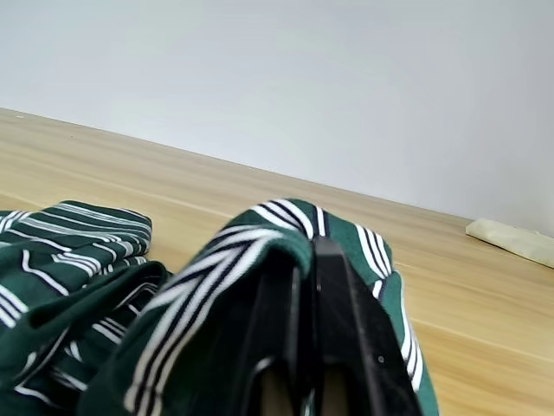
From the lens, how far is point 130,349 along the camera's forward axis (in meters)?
0.083

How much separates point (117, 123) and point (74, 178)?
347 mm

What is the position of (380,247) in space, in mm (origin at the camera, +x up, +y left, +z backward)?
(-12, -46, -119)

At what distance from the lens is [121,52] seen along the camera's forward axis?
0.585 metres

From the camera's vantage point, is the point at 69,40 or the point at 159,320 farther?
the point at 69,40

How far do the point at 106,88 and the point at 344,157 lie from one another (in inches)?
23.11

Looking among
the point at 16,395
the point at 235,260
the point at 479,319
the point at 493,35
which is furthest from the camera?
the point at 493,35

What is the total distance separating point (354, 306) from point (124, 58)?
75.1 centimetres

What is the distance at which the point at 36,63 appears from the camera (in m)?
0.624

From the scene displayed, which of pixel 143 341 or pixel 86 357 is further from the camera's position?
pixel 86 357

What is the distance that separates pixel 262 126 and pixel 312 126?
0.381ft

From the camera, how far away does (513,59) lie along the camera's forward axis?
19.50 inches

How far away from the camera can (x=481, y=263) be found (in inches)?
16.09

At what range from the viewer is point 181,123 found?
0.635 meters

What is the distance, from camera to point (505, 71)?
1.657 feet

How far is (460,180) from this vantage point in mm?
585

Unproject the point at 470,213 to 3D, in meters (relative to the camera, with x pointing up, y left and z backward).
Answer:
(0.017, -0.434, -0.596)

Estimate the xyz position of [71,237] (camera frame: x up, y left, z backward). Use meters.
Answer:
(-0.012, 0.145, -0.185)

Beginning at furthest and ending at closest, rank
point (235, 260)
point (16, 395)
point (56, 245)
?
1. point (56, 245)
2. point (16, 395)
3. point (235, 260)

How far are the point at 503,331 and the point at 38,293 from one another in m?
0.380

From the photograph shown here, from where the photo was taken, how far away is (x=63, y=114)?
0.668 meters

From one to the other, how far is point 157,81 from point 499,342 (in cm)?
74.5

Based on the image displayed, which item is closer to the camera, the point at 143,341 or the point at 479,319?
the point at 143,341
